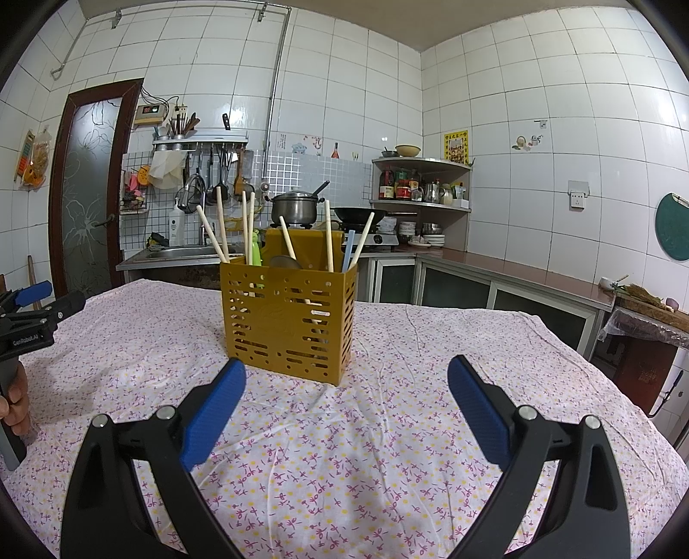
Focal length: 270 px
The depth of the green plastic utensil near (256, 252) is 34 centimetres.
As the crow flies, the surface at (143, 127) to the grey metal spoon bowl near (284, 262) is 166 centimetres.
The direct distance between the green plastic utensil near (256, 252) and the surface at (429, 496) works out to 34 centimetres.
